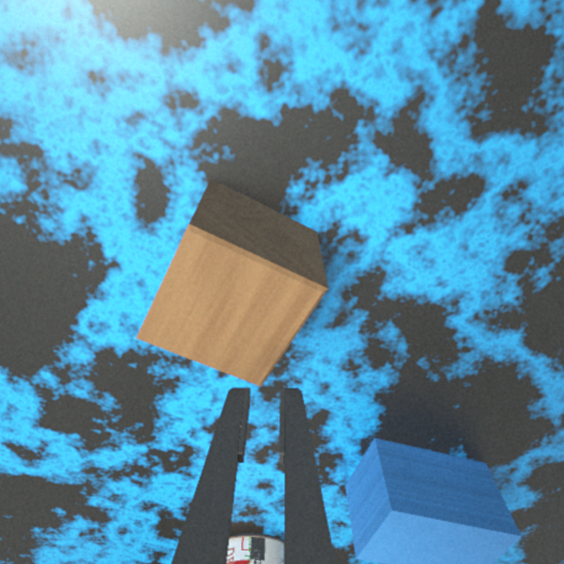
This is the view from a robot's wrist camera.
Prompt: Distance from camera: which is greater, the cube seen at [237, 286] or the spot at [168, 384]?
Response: The spot at [168, 384].

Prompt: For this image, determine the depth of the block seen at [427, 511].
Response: About 22.0 cm.

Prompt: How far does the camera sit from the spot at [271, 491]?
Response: About 27.6 cm.

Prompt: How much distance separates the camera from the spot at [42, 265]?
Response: About 19.1 cm.

